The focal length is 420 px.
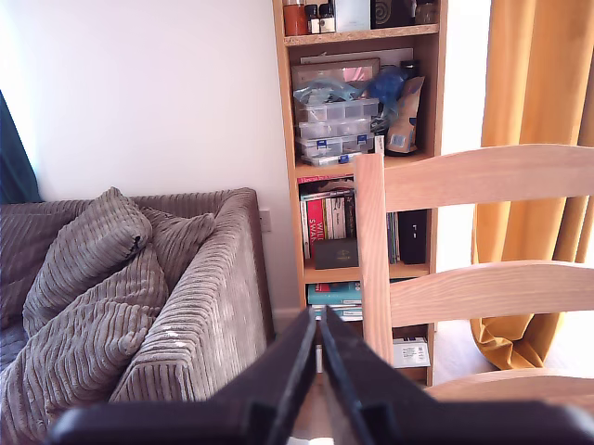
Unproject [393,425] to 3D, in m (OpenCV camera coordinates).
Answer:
(0.012, 0.026, 0.054)

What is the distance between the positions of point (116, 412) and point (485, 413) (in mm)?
49

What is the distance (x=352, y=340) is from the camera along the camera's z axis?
104 millimetres

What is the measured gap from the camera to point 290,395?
85mm

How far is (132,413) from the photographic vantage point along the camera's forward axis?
0.186ft

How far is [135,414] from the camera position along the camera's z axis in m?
0.056

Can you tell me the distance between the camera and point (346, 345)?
4.00 inches

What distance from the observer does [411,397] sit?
76 mm

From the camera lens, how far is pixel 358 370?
0.089 m

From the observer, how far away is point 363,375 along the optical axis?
0.087 m

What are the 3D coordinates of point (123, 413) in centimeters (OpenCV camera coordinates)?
(-2.4, 2.6, 5.7)

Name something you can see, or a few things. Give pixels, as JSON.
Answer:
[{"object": "wooden chair", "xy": [483, 289]}, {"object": "tall bookshelf", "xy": [332, 171]}, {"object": "grey ribbed sofa", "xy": [186, 305]}]
